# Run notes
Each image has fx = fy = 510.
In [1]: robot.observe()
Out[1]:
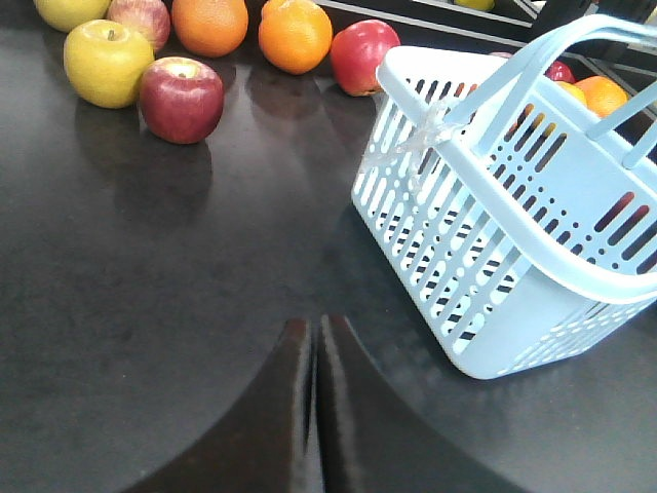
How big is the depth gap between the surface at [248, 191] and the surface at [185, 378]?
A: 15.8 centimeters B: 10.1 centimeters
A: 15.8 centimeters
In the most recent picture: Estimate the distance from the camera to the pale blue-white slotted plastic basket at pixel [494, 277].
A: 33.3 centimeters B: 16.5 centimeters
A: 33.3 centimeters
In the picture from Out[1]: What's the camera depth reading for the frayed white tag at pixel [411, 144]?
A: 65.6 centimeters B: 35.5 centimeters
B: 35.5 centimeters
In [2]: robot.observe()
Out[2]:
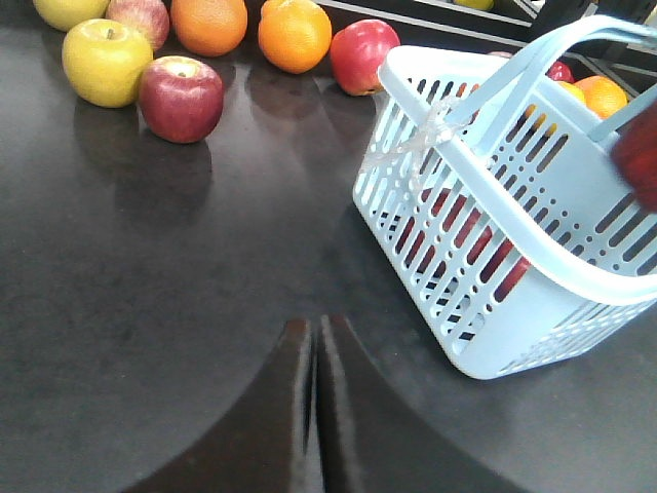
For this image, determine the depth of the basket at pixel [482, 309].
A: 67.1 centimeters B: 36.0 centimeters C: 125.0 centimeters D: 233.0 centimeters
B: 36.0 centimeters
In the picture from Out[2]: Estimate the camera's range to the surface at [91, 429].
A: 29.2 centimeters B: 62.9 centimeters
A: 29.2 centimeters
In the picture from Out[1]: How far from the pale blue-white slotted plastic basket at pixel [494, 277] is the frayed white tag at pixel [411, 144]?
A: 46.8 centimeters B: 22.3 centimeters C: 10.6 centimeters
C: 10.6 centimeters
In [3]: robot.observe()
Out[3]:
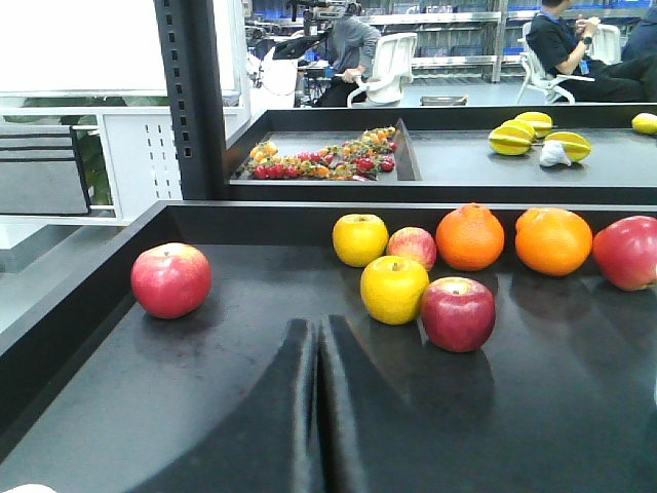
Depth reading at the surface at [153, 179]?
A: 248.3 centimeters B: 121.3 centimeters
A: 248.3 centimeters
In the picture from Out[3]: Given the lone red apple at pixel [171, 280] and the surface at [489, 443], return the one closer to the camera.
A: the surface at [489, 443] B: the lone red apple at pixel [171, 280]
A: the surface at [489, 443]
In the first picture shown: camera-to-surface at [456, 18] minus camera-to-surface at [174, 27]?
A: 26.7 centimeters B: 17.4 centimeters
A: 26.7 centimeters
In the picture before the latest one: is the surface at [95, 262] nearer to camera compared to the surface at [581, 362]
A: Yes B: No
A: Yes
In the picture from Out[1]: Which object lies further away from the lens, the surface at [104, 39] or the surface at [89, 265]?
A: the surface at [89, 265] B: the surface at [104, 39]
B: the surface at [104, 39]
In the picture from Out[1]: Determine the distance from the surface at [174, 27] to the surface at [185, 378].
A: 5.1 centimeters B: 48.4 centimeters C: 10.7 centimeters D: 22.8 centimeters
B: 48.4 centimeters
